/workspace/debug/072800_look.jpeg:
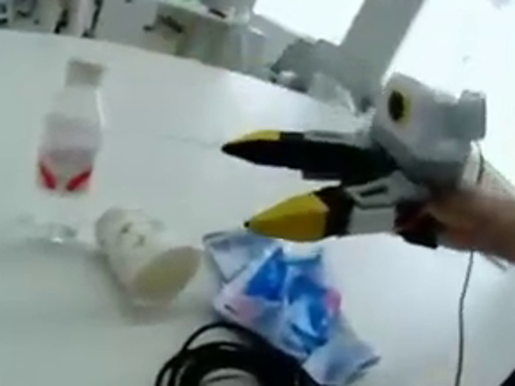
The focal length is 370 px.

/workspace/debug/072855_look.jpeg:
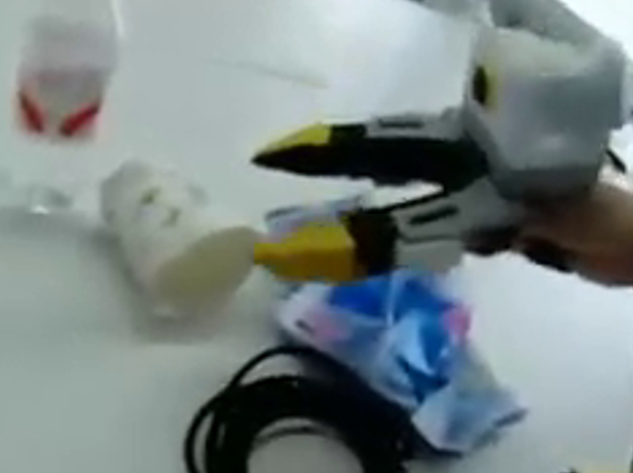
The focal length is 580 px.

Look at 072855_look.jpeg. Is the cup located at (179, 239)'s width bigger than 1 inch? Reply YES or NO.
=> YES.
